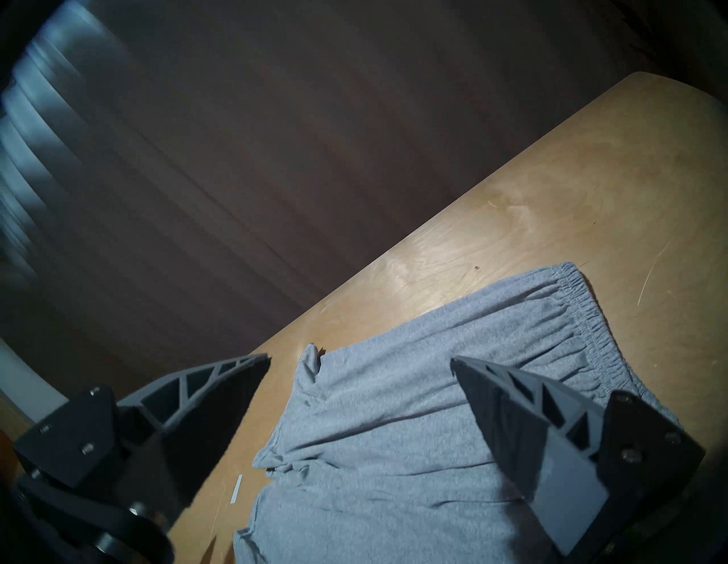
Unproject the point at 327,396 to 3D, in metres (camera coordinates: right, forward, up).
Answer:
(-0.042, 0.351, -0.152)

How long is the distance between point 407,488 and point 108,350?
7.718 ft

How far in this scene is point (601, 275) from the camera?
0.202 meters

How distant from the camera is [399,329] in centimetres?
33.7

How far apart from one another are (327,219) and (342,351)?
0.771 meters

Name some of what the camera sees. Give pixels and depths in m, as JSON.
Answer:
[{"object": "stretchy waistband", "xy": [589, 314], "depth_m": 0.183}]

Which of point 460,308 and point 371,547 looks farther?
point 460,308

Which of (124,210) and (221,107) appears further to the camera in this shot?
(124,210)

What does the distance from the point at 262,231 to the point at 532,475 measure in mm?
1179

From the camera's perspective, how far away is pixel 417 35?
696mm

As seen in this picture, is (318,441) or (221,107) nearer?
(318,441)

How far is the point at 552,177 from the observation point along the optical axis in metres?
0.317

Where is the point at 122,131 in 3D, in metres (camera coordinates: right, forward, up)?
(-0.927, 0.887, 0.574)

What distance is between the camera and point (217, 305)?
4.513 ft

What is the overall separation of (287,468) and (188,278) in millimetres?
1253

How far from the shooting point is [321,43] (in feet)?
2.385

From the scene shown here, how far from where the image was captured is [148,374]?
1789 millimetres

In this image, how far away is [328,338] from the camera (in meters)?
0.466
